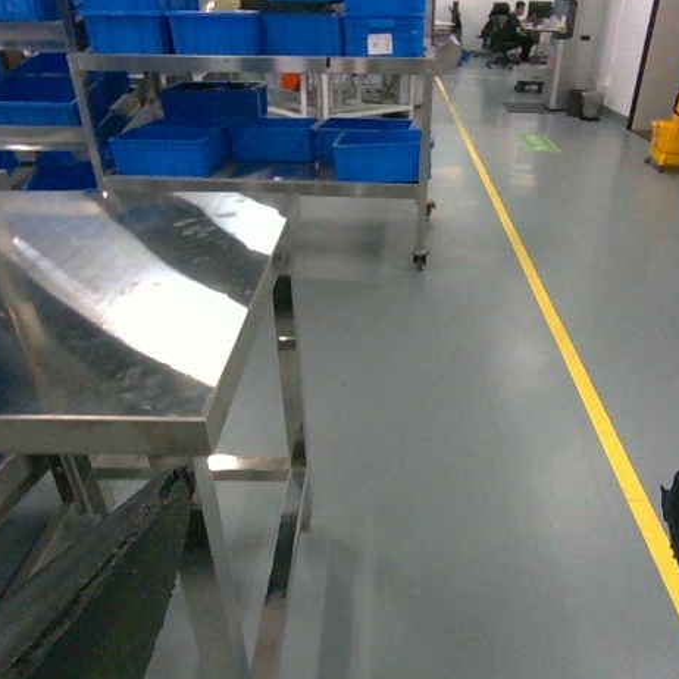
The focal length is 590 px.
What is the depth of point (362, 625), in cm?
117.2
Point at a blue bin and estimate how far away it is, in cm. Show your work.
Pixel: (200, 31)
Opposite edges: (172, 32), (258, 34)
Apparent span = √((258 - 172)² + (34 - 32)²) = 86 px
Physical span ≈ 34.0 cm
Depth = focal length × physical span / apparent span = 590 × 34.0 / 86 = 233.3 cm
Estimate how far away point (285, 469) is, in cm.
127.6
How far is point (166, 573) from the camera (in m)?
0.090
